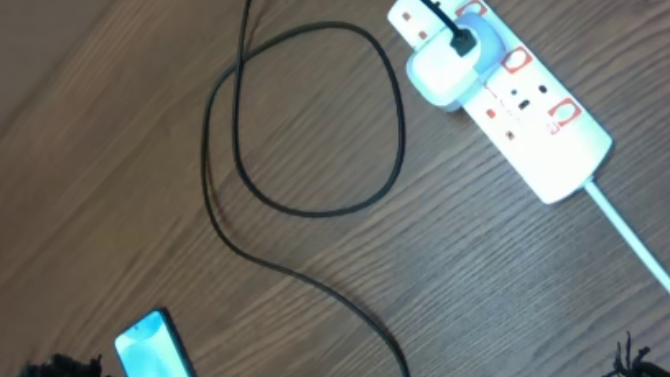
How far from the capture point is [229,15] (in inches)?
21.47

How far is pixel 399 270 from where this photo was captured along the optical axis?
1.479 ft

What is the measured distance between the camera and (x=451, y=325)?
0.43m

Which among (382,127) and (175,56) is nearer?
(382,127)

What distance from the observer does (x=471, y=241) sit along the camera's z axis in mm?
427

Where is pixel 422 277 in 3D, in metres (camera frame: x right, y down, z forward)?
(0.073, 0.074, 0.442)

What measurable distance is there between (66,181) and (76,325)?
0.16m

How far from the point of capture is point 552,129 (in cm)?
38.1

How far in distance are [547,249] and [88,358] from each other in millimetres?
495

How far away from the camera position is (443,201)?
439mm

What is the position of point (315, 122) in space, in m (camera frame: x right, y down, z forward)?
(-0.017, -0.061, 0.495)

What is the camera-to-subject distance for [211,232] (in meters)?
0.54

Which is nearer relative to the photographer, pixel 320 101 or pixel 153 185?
pixel 320 101

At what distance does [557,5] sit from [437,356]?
0.30 metres

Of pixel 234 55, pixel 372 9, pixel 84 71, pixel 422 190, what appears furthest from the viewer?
pixel 84 71

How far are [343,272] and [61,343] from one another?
0.36 meters

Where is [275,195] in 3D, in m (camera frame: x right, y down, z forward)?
(-0.055, 0.006, 0.507)

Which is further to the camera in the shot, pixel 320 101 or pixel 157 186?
pixel 157 186

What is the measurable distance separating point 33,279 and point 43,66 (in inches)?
9.83

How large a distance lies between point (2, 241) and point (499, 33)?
62.1cm

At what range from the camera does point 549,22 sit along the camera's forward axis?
0.41 m

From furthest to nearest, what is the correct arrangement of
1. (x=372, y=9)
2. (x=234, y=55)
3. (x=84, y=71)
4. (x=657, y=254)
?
1. (x=84, y=71)
2. (x=234, y=55)
3. (x=372, y=9)
4. (x=657, y=254)

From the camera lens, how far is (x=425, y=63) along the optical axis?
0.39m
